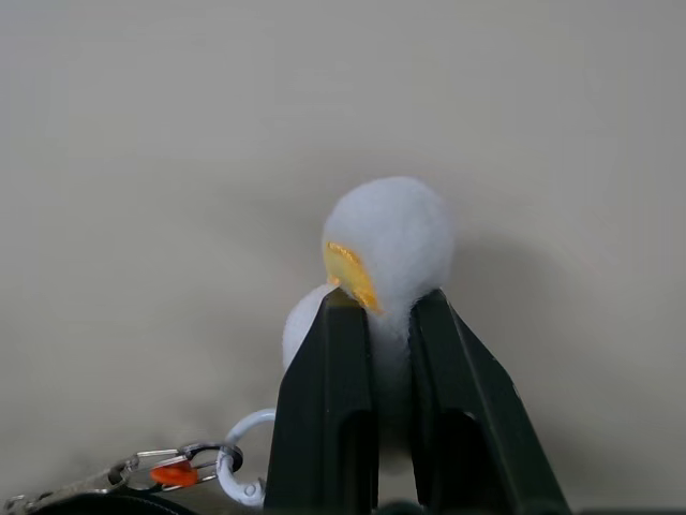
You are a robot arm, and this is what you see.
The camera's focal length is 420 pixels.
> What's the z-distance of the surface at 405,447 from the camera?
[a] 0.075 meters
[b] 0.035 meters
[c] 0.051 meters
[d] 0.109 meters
[a]
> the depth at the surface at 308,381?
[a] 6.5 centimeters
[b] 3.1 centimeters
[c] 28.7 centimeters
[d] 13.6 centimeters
[a]
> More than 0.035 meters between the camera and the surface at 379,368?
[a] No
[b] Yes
[b]
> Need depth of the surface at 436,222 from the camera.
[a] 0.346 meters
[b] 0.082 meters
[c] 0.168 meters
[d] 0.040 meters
[b]
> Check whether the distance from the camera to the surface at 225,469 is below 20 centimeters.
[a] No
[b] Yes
[b]
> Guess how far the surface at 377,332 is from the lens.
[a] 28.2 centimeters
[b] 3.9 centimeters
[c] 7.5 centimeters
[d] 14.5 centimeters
[c]
